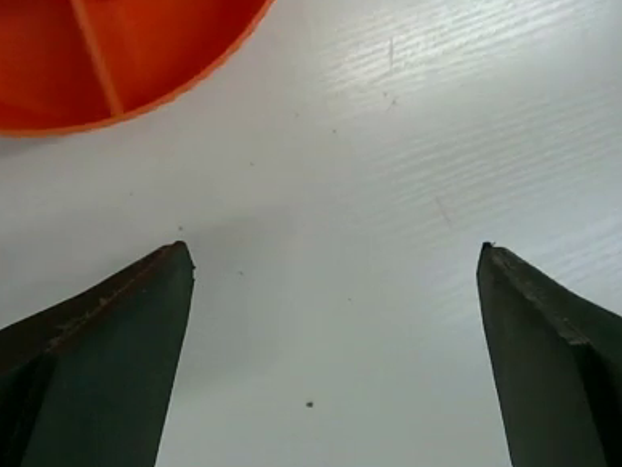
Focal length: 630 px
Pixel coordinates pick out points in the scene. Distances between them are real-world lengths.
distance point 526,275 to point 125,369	7.6 cm.
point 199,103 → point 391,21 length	9.0 cm.
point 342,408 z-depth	29.9 cm.
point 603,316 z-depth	9.6 cm.
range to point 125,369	11.4 cm.
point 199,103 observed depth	26.1 cm.
